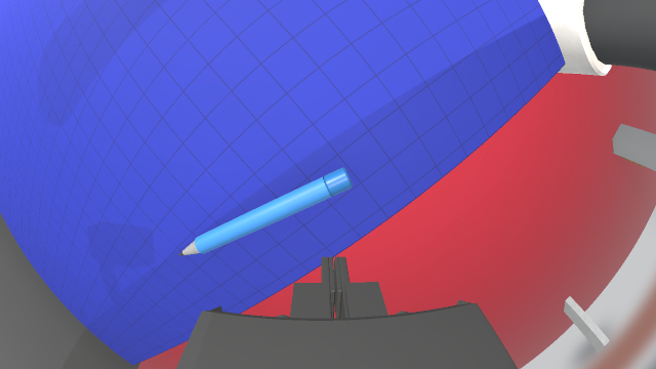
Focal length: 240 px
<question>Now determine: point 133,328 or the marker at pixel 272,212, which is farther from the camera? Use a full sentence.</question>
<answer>From the camera's viewpoint, the farther of point 133,328 and the marker at pixel 272,212 is point 133,328.</answer>
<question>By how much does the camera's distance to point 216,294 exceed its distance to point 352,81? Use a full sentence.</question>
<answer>The extra depth of point 216,294 over point 352,81 is 5 centimetres.</answer>
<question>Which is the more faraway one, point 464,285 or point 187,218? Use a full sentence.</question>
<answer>Between point 464,285 and point 187,218, the greater distance from the camera belongs to point 464,285.</answer>
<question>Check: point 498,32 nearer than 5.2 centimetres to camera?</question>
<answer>No.</answer>
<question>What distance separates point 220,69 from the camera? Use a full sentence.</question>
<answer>Point 220,69 sits 12 centimetres from the camera.</answer>
